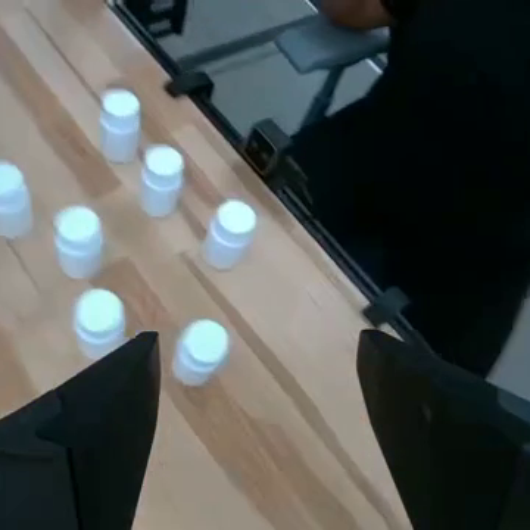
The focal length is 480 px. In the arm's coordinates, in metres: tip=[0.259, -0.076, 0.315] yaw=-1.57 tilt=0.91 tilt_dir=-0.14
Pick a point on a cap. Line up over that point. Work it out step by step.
Cap: pixel (78, 230)
Spot straight below the gripper: (164, 498)
Gap right in the image ≈ -0.089 m
Gap up in the image ≈ 0.194 m
Image right, in the arm's axes = (cos(yaw), sin(yaw)) = (cos(-1.57), sin(-1.57)) = (0.001, -1.000)
Image up, in the arm's axes = (-sin(yaw), cos(yaw)) = (1.000, 0.001)
Move = gap right * image right + gap up * image up = -0.089 * (0.001, -1.000) + 0.194 * (1.000, 0.001) = (0.194, 0.089) m
New position = tip + move = (0.259, -0.076) + (0.194, 0.089) = (0.453, 0.013) m
Distance to move = sqrt(0.194^2 + 0.089^2) = 0.213 m
Lined up to begin with (within 0.02 m)? 0.213 >= 0.02, so no
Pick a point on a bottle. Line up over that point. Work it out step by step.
Bottle: pixel (0, 181)
Spot straight below the gripper: (164, 498)
Gap right in the image ≈ -0.160 m
Gap up in the image ≈ 0.233 m
Image right, in the arm's axes = (cos(yaw), sin(yaw)) = (cos(-1.57), sin(-1.57)) = (0.001, -1.000)
Image up, in the arm's axes = (-sin(yaw), cos(yaw)) = (1.000, 0.001)
Move = gap right * image right + gap up * image up = -0.160 * (0.001, -1.000) + 0.233 * (1.000, 0.001) = (0.233, 0.160) m
New position = tip + move = (0.259, -0.076) + (0.233, 0.160) = (0.492, 0.084) m
Distance to move = sqrt(0.233^2 + 0.160^2) = 0.283 m
Lined up to begin with (within 0.02 m)? 0.283 >= 0.02, so no
